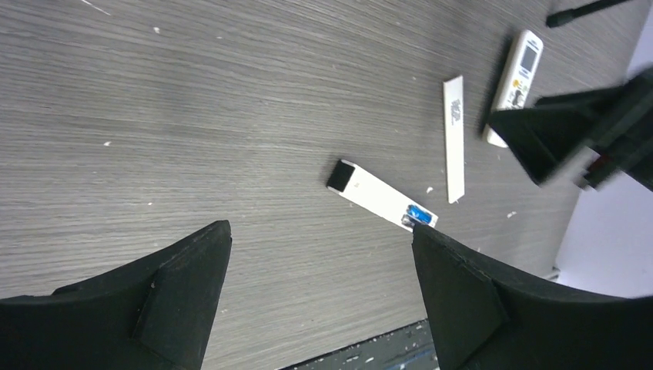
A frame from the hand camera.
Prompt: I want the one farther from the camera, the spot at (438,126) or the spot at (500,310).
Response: The spot at (438,126)

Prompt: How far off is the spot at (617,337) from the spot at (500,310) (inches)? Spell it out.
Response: One inch

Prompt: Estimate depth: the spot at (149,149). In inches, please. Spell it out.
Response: Eight inches

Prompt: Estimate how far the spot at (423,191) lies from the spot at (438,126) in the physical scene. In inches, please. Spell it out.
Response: Three inches

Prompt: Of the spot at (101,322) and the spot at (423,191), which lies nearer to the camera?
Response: The spot at (101,322)

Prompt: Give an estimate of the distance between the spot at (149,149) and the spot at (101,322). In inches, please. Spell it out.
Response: Seven inches

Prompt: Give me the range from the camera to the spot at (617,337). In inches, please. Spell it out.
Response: Two inches

